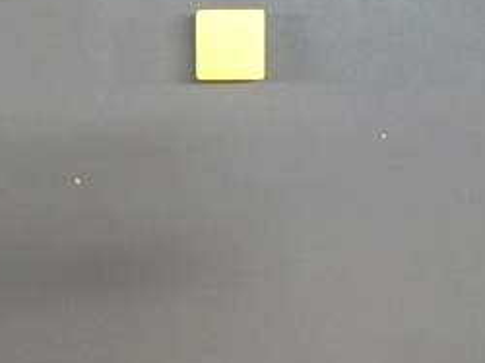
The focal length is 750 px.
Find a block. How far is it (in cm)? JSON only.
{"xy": [227, 47], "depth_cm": 54.7}
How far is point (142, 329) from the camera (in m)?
0.63
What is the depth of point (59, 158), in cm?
60.0
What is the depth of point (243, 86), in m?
0.59
